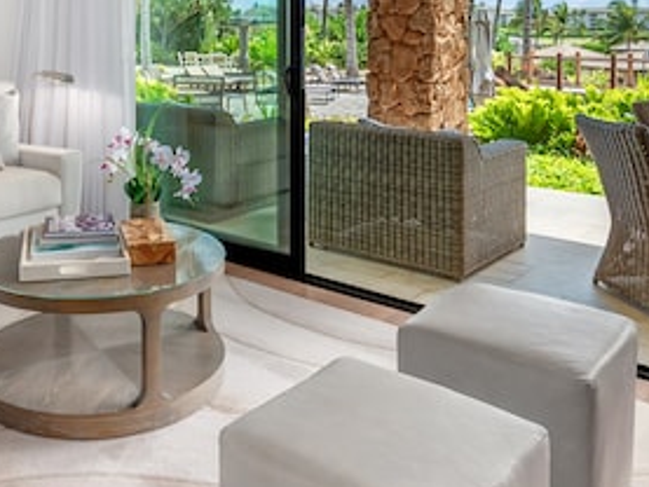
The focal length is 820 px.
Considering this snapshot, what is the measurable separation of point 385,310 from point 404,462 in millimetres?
2302

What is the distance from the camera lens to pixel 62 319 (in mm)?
3276

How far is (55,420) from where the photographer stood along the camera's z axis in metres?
2.49

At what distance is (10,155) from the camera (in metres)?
4.24

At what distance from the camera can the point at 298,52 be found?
4044mm

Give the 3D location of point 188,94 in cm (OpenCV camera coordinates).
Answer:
(-76, -83, 448)

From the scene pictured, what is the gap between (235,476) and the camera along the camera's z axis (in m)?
1.61

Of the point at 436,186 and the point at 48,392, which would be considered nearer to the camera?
the point at 48,392

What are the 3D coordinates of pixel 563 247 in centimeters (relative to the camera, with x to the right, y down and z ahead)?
(138, 0, 508)

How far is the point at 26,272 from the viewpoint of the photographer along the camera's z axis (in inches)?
101

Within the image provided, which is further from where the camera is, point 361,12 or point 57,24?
point 361,12

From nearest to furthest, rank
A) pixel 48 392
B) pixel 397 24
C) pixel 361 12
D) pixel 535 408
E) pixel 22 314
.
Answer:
pixel 535 408, pixel 48 392, pixel 22 314, pixel 397 24, pixel 361 12

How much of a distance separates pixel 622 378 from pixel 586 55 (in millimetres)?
7561

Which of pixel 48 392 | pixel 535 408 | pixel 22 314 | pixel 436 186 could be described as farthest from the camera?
pixel 436 186

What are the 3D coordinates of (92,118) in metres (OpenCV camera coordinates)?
(-1.35, -0.73, 4.61)

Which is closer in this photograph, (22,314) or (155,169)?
(155,169)

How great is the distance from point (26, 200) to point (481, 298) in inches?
101

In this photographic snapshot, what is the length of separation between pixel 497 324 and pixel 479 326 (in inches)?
2.0

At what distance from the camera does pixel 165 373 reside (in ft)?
9.36

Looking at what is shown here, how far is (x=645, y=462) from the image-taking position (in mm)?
2606

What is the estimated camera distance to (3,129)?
4182mm

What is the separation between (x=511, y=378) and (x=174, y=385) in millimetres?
1180

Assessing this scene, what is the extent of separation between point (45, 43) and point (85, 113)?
1.78ft
